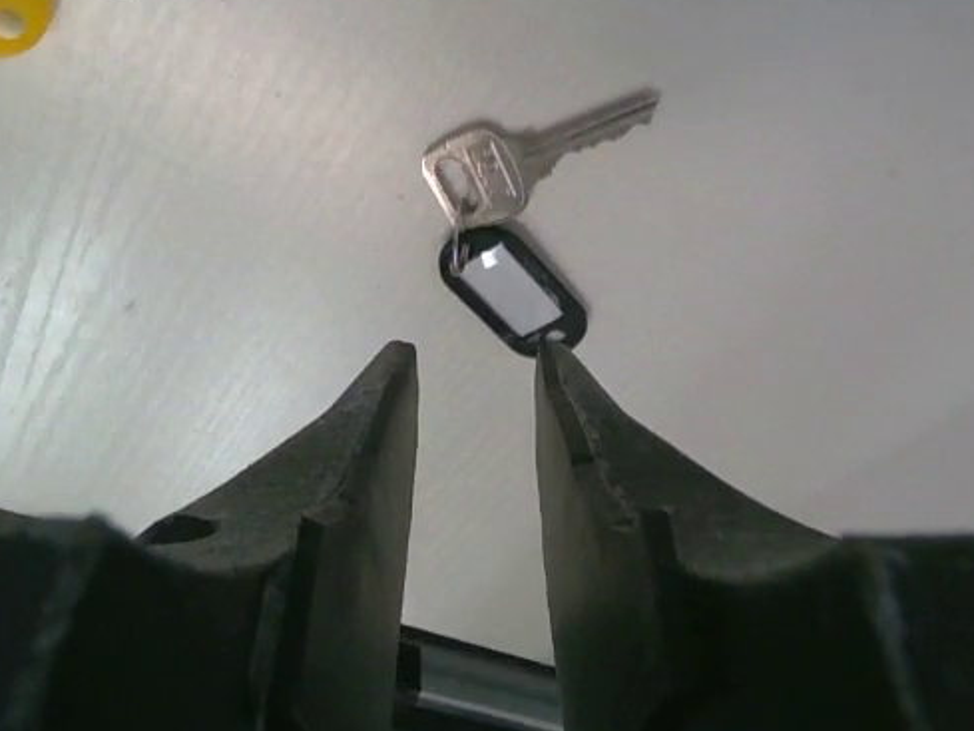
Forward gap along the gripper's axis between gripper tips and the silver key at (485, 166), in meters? 0.06 m
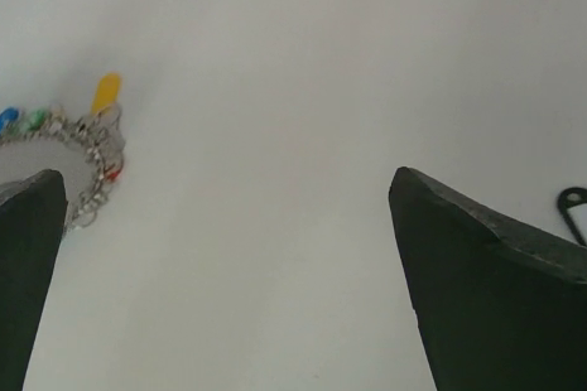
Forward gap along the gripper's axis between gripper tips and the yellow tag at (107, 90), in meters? 0.26 m
